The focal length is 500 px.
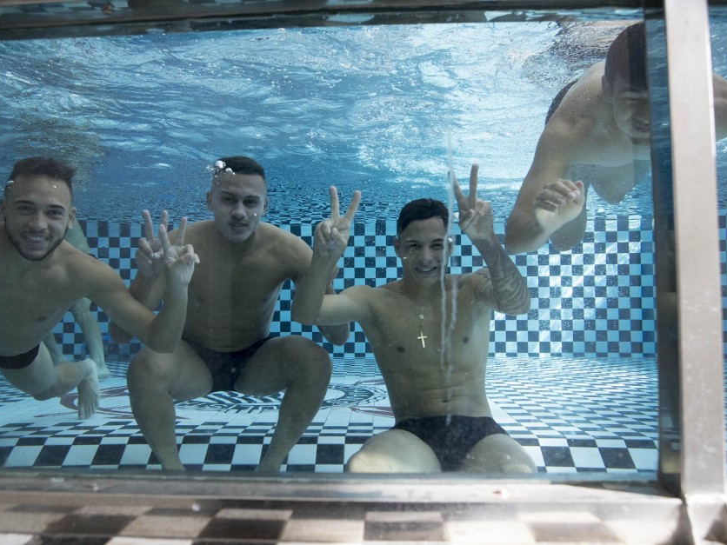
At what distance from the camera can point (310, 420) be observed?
3300mm

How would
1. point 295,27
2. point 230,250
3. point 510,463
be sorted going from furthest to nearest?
1. point 230,250
2. point 510,463
3. point 295,27

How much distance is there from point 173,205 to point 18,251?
13.9 ft

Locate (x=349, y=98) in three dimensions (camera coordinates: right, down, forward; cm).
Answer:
(-16, -185, 533)

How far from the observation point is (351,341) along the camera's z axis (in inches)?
252

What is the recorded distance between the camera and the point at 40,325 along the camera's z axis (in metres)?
3.24

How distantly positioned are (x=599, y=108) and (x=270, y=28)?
5.93 ft

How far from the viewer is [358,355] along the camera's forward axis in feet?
24.5

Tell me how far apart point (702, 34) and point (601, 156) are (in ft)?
5.61

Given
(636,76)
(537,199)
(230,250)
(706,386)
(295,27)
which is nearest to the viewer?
(706,386)

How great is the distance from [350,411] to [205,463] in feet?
5.97

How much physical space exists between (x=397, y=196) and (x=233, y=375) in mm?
4896

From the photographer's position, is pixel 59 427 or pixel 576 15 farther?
pixel 59 427

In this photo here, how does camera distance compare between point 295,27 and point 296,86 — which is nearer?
point 295,27

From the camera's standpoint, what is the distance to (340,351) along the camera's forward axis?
714cm

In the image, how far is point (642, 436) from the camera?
3.22m

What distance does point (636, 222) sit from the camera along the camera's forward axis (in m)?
2.61

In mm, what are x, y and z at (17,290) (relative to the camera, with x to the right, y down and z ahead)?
(-2014, 107, 2853)

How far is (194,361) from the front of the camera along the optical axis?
10.8 feet

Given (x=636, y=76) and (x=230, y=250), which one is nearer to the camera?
(x=636, y=76)

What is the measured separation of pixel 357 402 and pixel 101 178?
401 centimetres

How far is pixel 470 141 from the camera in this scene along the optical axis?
6.14m

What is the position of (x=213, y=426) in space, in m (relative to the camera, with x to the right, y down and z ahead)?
(-1.35, 1.39, 4.48)
